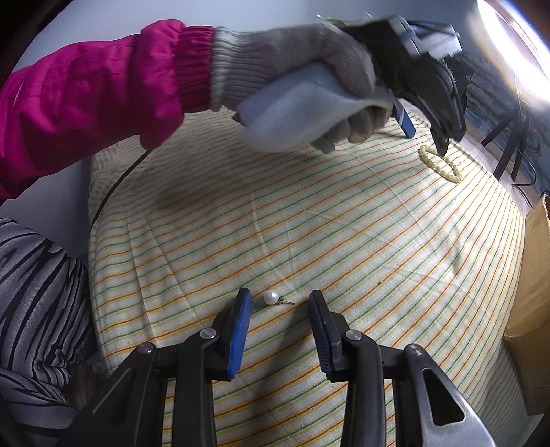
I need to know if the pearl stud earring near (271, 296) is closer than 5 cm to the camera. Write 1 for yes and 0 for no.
0
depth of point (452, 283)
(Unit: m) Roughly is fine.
0.12 m.
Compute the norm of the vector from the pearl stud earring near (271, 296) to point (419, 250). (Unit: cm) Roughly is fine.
11 cm.
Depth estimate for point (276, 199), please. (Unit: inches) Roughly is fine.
6 in.
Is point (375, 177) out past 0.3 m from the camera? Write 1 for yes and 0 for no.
0
